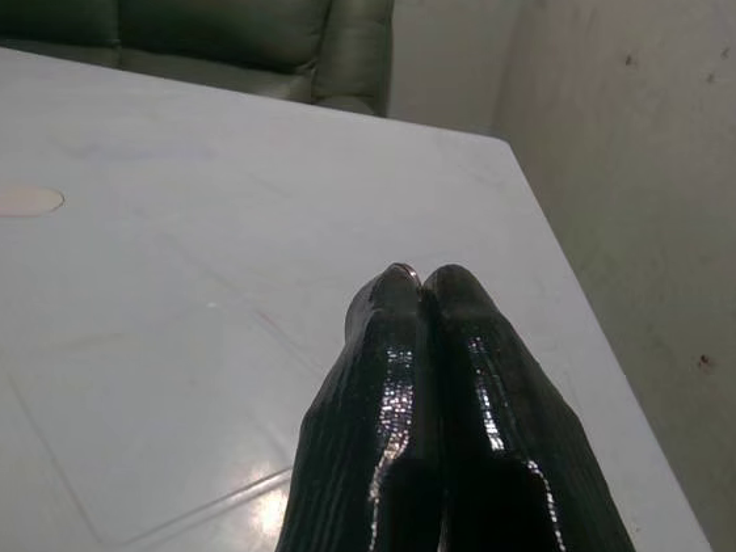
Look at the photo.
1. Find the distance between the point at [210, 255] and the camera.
30.6 centimetres.
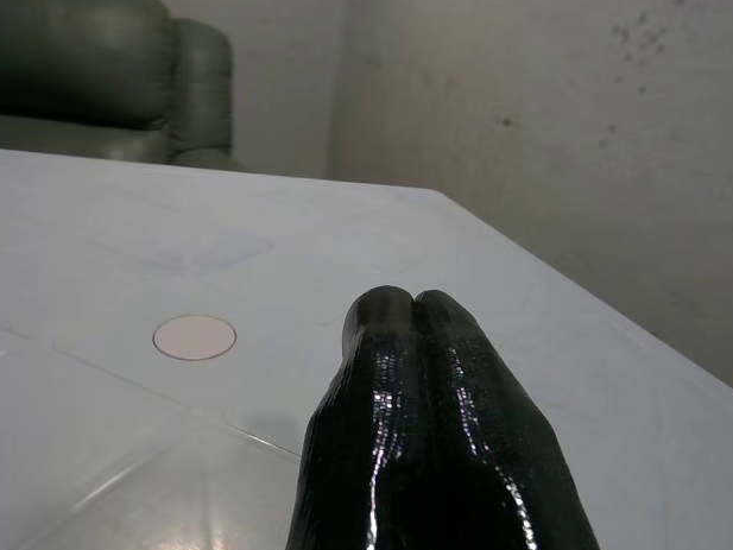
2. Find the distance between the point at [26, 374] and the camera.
23.1 centimetres.
